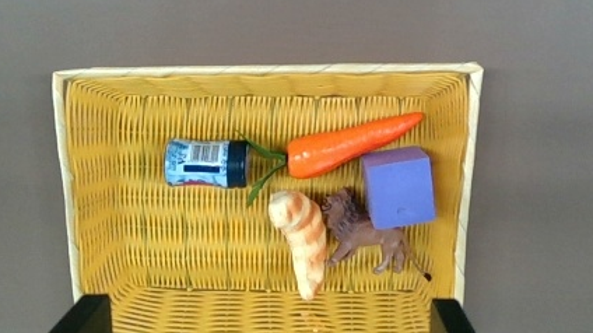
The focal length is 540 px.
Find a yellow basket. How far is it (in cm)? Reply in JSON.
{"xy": [192, 267], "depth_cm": 57.0}
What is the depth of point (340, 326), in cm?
53.4
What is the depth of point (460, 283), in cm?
50.6
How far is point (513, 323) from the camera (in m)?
0.58
